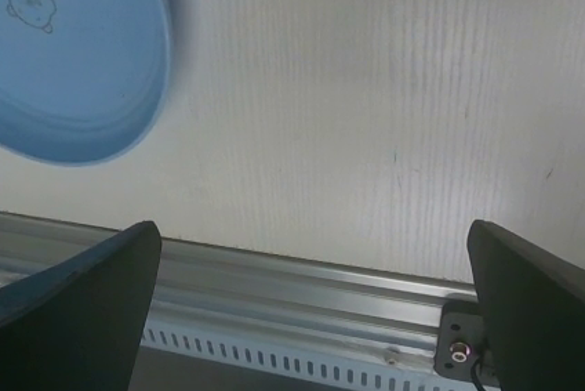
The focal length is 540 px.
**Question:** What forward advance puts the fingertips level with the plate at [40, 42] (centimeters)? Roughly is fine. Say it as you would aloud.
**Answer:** Eighteen centimetres

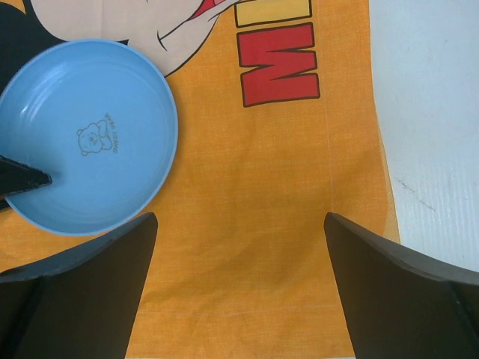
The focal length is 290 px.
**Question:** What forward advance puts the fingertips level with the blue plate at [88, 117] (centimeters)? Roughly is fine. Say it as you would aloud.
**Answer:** Seventeen centimetres

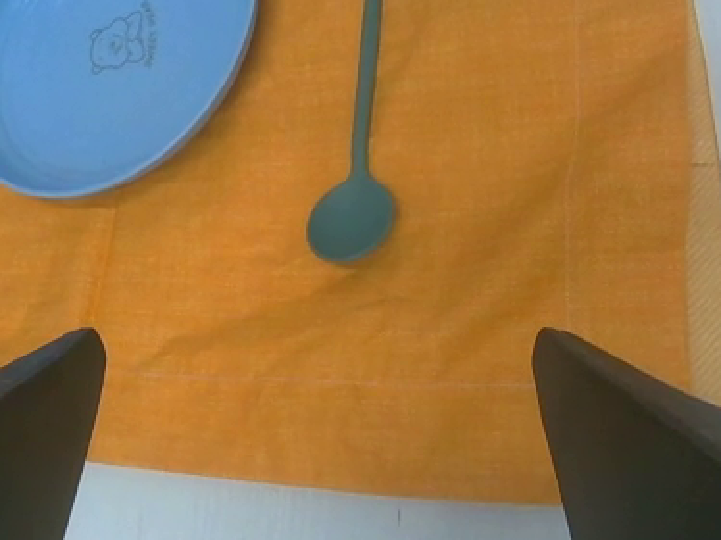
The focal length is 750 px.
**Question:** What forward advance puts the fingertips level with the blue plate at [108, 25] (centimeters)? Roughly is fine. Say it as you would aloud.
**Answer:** Thirty centimetres

